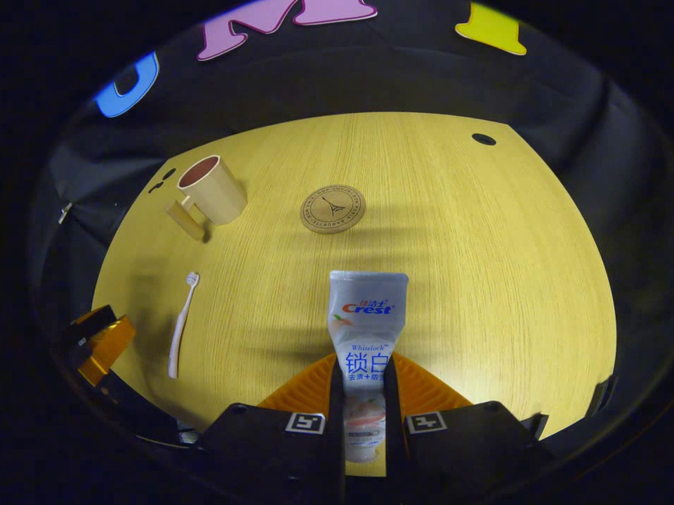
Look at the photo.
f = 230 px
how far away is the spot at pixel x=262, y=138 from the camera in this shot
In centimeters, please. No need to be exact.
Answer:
Roughly 48 cm.
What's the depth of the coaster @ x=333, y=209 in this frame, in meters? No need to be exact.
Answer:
Roughly 0.30 m.
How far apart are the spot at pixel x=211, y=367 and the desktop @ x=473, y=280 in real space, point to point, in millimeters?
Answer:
Roughly 345 mm.
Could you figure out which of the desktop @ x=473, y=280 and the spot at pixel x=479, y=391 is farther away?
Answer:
The desktop @ x=473, y=280.
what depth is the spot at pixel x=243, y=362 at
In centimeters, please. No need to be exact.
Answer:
Roughly 22 cm.
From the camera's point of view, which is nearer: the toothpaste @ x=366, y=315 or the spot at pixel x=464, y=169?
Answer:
The toothpaste @ x=366, y=315.
